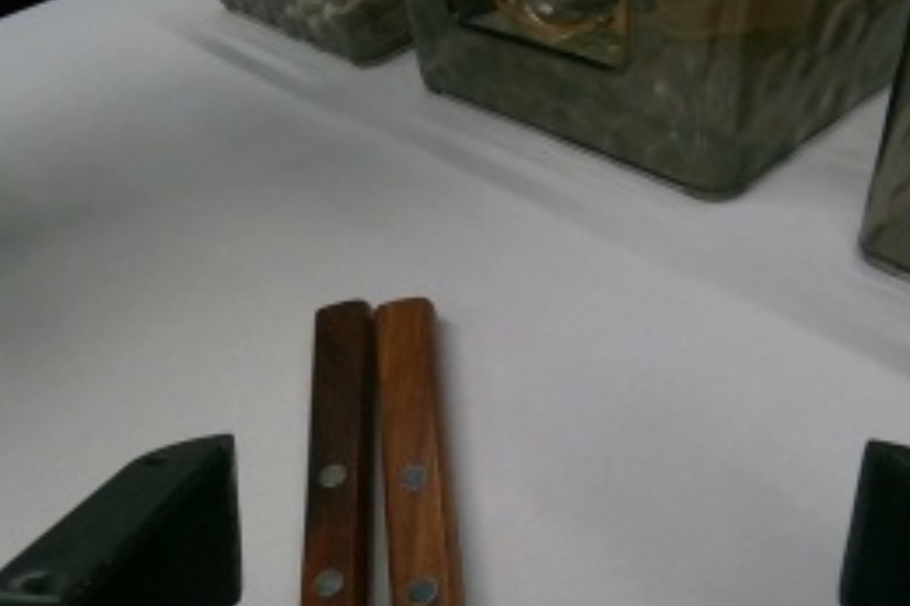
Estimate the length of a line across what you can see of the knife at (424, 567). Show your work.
True size ≈ 1.3 cm
Opposite edges: (391, 570), (458, 566)
Size in the image = √((458 - 391)² + (570 - 566)²) = 67 px
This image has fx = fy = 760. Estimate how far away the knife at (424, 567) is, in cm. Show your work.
Depth = focal length · true size / size in the image = 760 · 1.3 / 67 = 14.7 cm
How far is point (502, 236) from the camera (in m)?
0.23
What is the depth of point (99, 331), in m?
0.23
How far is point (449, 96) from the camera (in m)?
0.30
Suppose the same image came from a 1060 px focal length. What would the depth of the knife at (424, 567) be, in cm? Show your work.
Depth = focal length · true size / size in the image = 1060 · 1.3 / 67 = 20.6 cm
